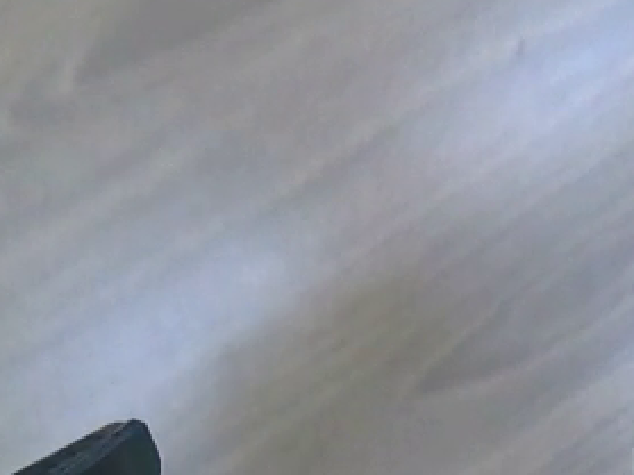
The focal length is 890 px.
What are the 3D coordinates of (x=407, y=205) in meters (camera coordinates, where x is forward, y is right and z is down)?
(0.300, 0.031, -0.010)

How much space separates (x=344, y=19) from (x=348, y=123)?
0.113 feet

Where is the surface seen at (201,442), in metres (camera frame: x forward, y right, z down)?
(0.293, -0.038, 0.067)

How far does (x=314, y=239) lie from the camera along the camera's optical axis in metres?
0.299

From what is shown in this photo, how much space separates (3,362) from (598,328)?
0.197 m

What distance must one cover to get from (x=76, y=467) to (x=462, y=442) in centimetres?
19.4

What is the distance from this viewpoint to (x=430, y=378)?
0.968 ft

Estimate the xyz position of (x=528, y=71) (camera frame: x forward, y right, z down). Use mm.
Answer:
(304, 72, -56)

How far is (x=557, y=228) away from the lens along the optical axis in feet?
0.983

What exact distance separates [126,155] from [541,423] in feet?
0.538

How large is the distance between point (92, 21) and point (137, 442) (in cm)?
19.4

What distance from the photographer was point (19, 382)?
29.5cm

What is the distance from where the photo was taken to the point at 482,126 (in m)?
0.302

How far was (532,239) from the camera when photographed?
0.299m

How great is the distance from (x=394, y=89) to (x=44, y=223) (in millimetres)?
121

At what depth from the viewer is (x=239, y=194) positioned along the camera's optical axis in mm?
300

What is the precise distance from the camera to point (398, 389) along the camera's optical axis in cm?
29.5

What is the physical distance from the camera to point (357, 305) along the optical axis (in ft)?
0.975
